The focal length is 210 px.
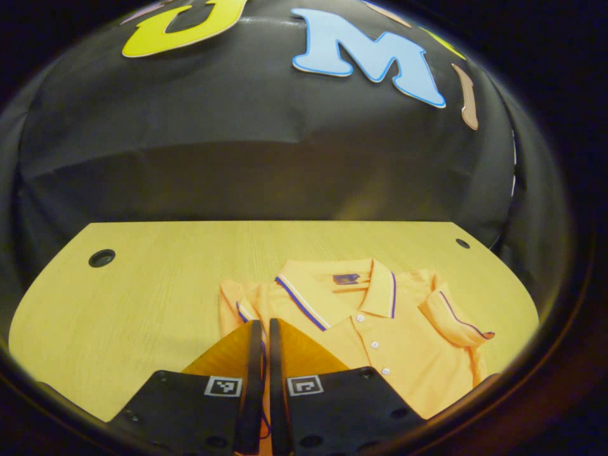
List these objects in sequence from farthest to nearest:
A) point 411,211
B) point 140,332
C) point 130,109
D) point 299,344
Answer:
point 411,211 → point 130,109 → point 140,332 → point 299,344

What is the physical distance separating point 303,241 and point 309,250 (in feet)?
0.093

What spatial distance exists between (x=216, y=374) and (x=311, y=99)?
44.4 centimetres

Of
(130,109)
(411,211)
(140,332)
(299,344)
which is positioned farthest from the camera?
(411,211)

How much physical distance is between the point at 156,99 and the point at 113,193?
0.841ft

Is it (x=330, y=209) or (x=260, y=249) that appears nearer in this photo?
(x=260, y=249)

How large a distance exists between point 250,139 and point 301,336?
0.354 m

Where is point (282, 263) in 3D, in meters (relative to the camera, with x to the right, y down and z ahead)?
(-0.032, 0.061, 0.302)

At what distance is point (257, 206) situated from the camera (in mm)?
401

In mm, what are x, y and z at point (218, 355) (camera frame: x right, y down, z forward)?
(-42, 79, 82)

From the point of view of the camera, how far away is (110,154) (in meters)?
0.253

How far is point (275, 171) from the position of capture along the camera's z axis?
1.223ft

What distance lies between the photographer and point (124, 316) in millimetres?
142

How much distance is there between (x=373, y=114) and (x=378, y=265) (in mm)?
350

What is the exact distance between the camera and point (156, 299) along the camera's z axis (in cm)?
18.4

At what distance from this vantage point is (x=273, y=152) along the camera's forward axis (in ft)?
1.159

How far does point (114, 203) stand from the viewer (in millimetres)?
307

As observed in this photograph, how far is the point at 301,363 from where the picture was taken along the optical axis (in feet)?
0.277

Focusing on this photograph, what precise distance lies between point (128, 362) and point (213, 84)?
49.3 cm

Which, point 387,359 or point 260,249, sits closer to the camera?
point 387,359

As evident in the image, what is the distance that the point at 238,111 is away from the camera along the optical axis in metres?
0.299

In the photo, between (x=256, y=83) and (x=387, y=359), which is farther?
(x=256, y=83)

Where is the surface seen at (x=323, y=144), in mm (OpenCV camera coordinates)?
(44, -185, 369)
